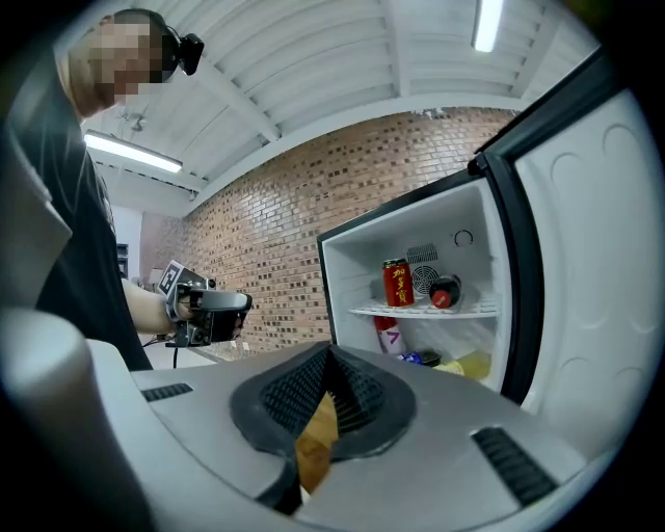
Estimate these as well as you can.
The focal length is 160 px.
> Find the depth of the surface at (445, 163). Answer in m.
1.00
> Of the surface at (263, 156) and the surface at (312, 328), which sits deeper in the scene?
surface at (263, 156)
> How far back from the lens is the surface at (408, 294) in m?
0.34
